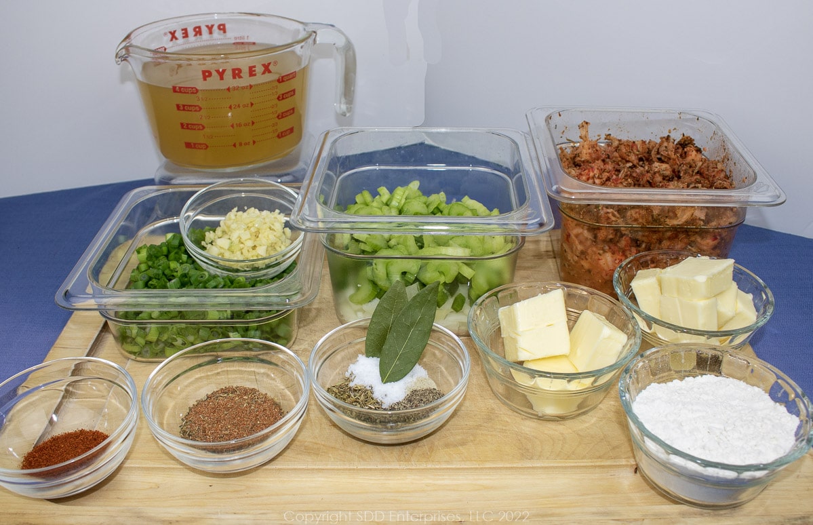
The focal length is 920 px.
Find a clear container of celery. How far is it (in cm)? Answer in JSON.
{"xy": [420, 213], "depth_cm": 64.4}
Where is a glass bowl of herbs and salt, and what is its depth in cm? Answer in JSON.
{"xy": [388, 374], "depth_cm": 58.3}
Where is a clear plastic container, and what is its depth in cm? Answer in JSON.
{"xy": [178, 307], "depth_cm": 60.9}
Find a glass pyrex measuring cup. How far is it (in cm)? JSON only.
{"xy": [231, 85], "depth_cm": 70.6}
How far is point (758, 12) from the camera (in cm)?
72.3
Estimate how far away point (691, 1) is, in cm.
74.1
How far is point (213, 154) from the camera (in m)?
0.73
